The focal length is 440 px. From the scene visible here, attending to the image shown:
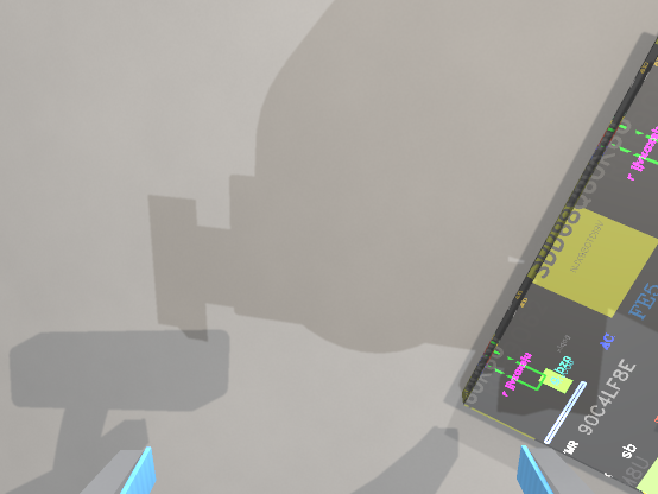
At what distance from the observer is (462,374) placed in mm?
144

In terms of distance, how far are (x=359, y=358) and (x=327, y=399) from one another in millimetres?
20

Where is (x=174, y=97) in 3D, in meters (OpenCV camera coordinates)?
(-0.052, -0.050, 0.152)

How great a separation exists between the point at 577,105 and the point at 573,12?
24mm

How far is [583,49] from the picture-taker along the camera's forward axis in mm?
122

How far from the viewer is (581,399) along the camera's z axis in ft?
0.42

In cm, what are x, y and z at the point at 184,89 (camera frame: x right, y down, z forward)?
(-4.8, -5.3, 15.0)

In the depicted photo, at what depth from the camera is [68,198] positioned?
0.551 feet

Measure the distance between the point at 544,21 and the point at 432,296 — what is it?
0.08m

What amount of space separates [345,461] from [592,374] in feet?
0.29

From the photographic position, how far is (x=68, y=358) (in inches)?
7.09

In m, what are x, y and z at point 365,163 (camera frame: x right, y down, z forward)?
(0.011, -0.026, 0.140)

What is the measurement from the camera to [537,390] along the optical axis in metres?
0.13

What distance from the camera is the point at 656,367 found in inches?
4.78

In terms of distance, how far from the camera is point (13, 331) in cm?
18.4

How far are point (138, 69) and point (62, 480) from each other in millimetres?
173

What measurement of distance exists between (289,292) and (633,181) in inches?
4.18

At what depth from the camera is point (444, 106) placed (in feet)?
0.43
